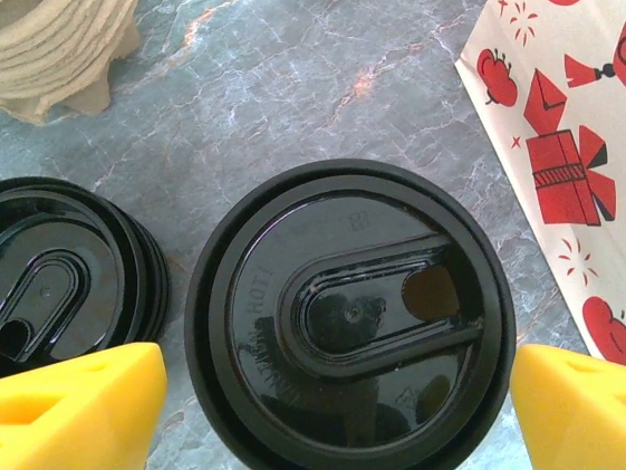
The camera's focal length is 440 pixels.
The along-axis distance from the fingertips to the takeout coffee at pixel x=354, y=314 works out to 1.8 centimeters.
